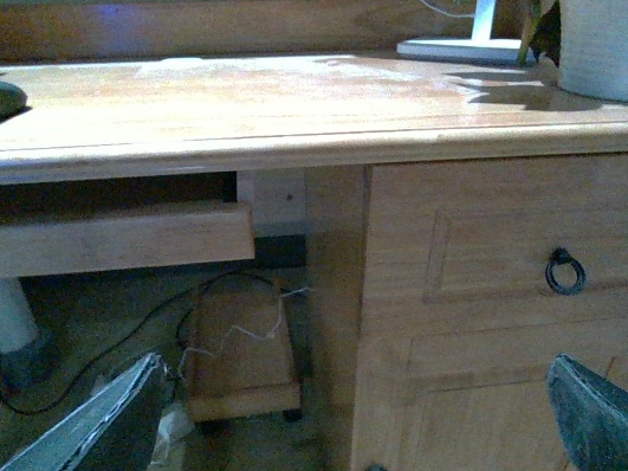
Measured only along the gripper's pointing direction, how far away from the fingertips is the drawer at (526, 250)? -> 33.1 centimeters
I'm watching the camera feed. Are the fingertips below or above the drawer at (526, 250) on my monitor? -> Below
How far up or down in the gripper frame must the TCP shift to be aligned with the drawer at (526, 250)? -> Down 14.6 centimeters
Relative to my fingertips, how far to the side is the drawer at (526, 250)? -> Right 19.9 centimeters
